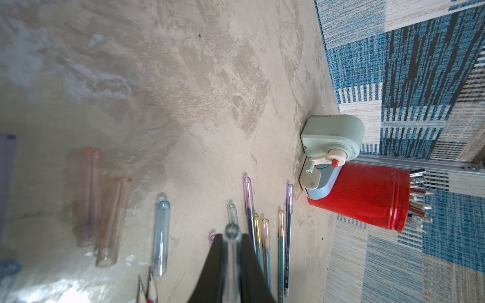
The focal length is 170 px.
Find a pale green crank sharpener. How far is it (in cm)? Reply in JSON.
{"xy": [332, 135], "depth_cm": 27.0}
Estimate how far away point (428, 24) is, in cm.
32.5
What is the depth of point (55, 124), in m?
0.081
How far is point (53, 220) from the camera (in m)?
0.083
